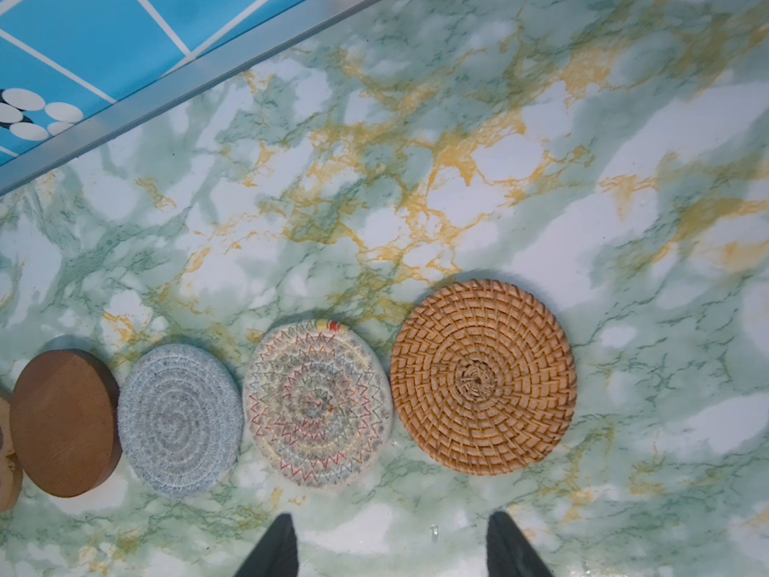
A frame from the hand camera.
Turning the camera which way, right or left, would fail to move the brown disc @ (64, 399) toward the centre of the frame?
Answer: Right
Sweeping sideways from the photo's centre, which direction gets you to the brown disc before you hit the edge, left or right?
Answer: Left
